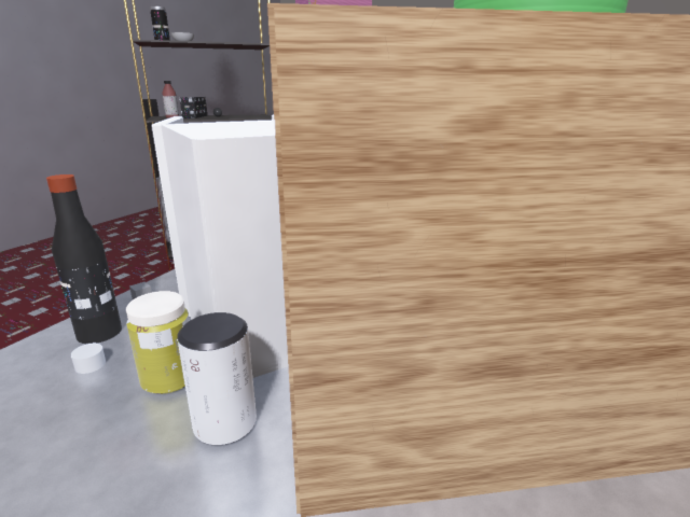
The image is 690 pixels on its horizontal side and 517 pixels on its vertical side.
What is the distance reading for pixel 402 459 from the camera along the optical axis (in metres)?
0.352

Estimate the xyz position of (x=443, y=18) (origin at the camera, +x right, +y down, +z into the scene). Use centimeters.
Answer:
(5.4, -13.0, 23.1)

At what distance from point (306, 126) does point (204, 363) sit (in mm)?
250

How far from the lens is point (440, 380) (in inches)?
12.82

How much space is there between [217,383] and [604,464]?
365 millimetres

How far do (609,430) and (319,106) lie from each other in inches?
14.46

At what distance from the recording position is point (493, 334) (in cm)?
31.6

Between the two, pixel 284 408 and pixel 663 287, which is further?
pixel 284 408

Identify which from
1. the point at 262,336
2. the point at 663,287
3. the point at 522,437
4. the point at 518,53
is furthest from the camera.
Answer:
the point at 262,336

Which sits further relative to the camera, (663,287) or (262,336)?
(262,336)

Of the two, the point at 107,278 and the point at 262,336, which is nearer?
the point at 262,336

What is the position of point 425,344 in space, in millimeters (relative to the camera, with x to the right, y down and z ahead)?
(59, 63, 311)

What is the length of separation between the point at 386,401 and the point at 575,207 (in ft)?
0.635

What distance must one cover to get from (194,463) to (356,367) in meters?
0.220

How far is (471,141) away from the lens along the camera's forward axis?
25.8 cm

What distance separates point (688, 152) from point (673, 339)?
15.4 cm

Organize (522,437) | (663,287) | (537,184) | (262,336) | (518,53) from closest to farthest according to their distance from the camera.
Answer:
(518,53) → (537,184) → (663,287) → (522,437) → (262,336)

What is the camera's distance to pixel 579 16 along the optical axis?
9.44 inches

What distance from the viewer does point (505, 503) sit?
374 millimetres

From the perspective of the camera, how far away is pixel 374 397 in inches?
12.72

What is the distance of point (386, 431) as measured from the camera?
338 millimetres

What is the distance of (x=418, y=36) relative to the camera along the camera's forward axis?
232 mm

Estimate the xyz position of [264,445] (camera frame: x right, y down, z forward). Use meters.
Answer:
(-0.082, 0.191, 0.433)
